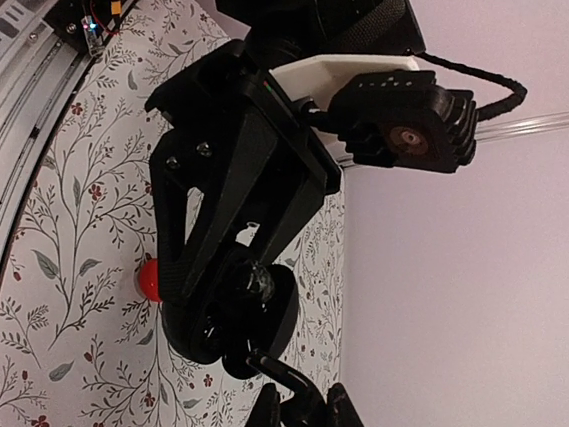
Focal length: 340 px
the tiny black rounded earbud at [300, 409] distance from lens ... 7.5 cm
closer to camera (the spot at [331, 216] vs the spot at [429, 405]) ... the spot at [429, 405]
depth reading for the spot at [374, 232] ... 87.1 cm
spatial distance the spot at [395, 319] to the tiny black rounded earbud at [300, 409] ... 74.8 cm
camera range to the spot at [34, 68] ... 26.2 cm
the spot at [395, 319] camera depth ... 74.8 cm
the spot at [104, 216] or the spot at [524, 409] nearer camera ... the spot at [104, 216]
